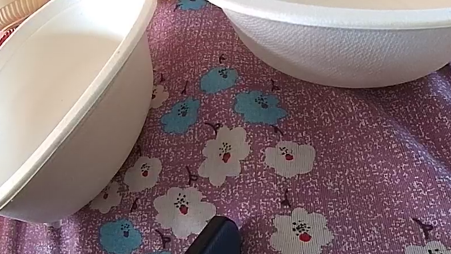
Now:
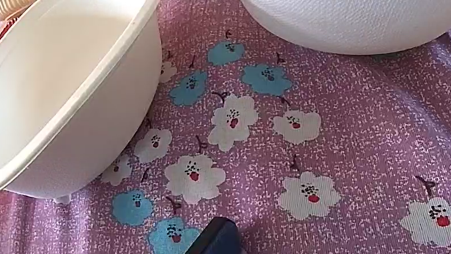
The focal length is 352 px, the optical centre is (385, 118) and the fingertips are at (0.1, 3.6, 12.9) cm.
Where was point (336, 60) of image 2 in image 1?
[332, 92]
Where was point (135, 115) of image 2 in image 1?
[125, 142]
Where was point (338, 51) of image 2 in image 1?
[334, 84]
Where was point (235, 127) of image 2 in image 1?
[227, 161]
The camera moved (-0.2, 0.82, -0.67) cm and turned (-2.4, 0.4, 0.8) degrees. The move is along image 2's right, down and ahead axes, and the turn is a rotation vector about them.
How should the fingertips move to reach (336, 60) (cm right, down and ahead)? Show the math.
In image 1: (332, 92)
Lens distortion: small
Without the rotation = (332, 92) rotated by (2.4, -0.4, -0.8) degrees = (329, 78)
Disparity in y = 78 - 60 = 18 px
Pixels from centre = 78 - 118 = -40 px
Depth = (focal length · move down - pixels from centre · move ahead) / disparity = (352 · 0.82 - (-40) · (-0.67)) / 18 = (288.64 - 26.8) / 18 = 261.84 / 18 = 14.5 cm
Right of the camera = (x - centre x) · depth / focal length = (336 - 385) · 14.5 / 352 = -2.0 cm
Down from the camera = (y - centre y) · depth / focal length = (60 - 118) · 14.5 / 352 = -2.4 cm
Offset = (right, down, depth) - fingertips = (-2.0, -2.4, 14.5) - (0.1, 3.6, 12.9) = (-2.1, -6.0, 1.6) cm
Between the fingers? no
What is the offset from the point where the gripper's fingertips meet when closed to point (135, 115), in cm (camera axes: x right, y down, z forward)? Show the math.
In image 1: (125, 142)
Lens distortion: too large to triangulate
Depth ≈ 12.1 cm
Right of the camera ≈ -10.5 cm
Down from the camera ≈ -0.1 cm
Offset = (right, down, depth) - fingertips = (-10.5, -0.1, 12.1) - (0.1, 3.6, 12.9) = (-10.6, -3.7, -0.8) cm
Between the fingers? no
